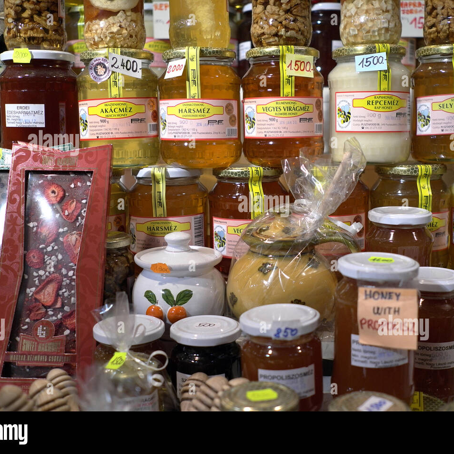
Q1. Okay, and how long is the red patterned box at pixel (48,262) (m)?
A1. 0.234 m.

Q2. How wide does the hand have to open to take the glass honey jar at pixel (199,108) (m)?
A2. 0.085 m.

Q3. Actual length of the glass honey jar at pixel (199,108), please. (Unit: m)
A3. 0.132 m.

Q4. How wide is the red patterned box at pixel (48,262) where the fingers would close on it (m)?
A4. 0.101 m.

Q5. Checking: how far is the ceramic lid with knob at pixel (178,257) from my camera right now (m)?
A5. 0.848 m.

